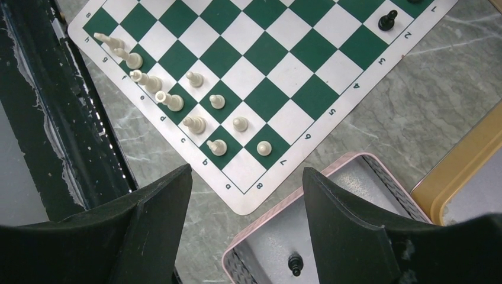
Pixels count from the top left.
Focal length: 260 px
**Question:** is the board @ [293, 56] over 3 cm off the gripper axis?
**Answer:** yes

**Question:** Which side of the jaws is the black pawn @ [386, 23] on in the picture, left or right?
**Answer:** right

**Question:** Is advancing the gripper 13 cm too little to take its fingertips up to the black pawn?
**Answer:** yes

